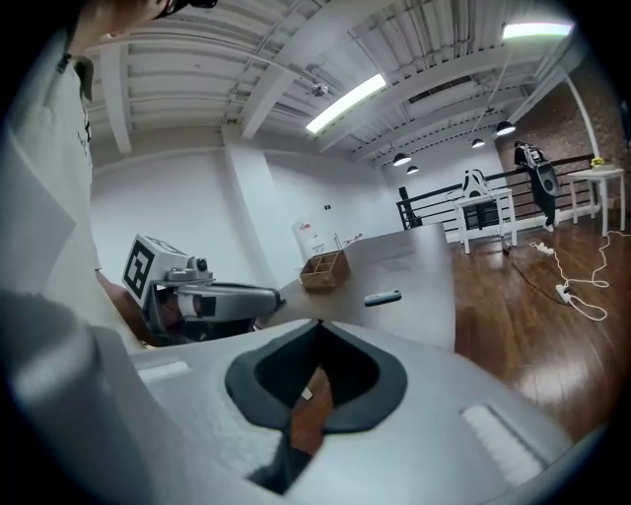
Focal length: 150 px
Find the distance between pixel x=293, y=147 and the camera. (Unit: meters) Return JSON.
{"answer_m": 2.580}

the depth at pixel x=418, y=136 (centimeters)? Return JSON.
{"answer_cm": 367.9}

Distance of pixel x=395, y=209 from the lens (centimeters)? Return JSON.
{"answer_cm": 595.5}

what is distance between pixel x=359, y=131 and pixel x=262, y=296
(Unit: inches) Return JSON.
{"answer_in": 167.0}

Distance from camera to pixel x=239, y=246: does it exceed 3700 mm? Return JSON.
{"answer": false}

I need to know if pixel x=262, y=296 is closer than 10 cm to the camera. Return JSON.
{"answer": false}

